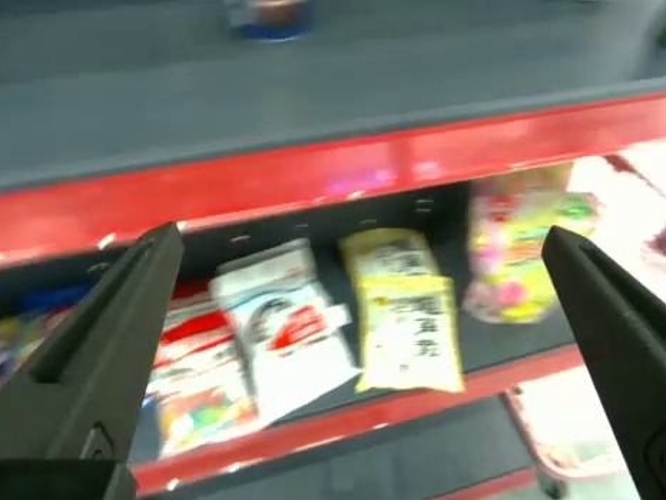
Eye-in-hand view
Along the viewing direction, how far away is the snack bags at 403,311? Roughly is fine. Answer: approximately 68 cm
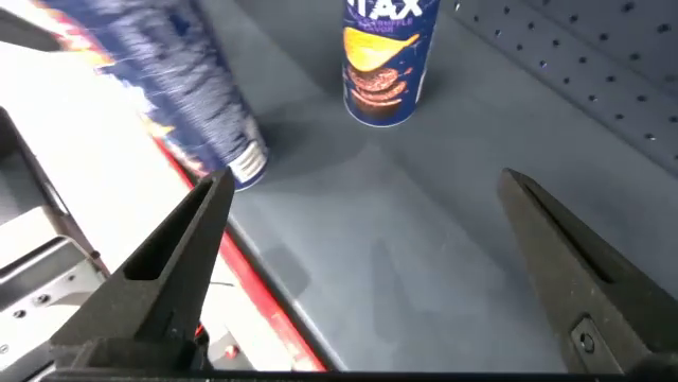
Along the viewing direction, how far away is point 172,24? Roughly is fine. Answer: approximately 14 cm
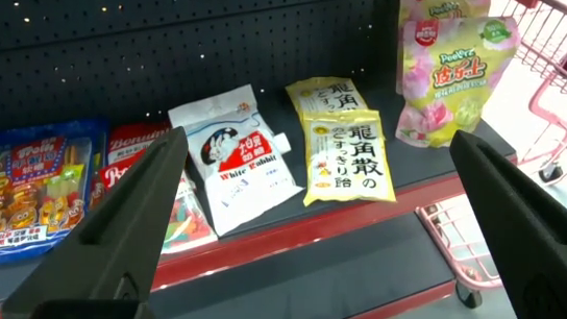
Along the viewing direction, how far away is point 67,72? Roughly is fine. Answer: approximately 53 cm
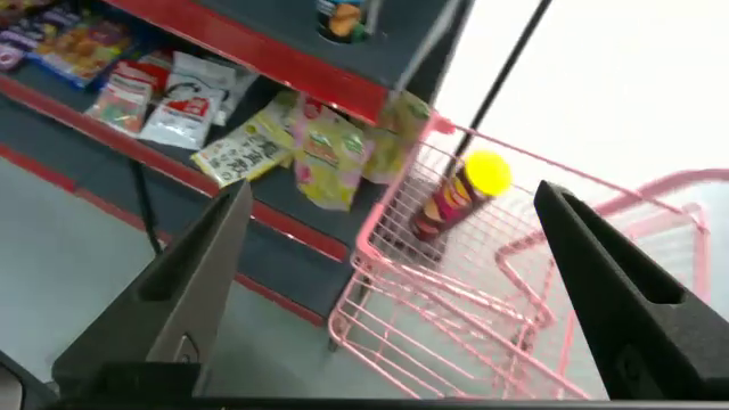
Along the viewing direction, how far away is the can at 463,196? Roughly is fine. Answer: approximately 51 cm
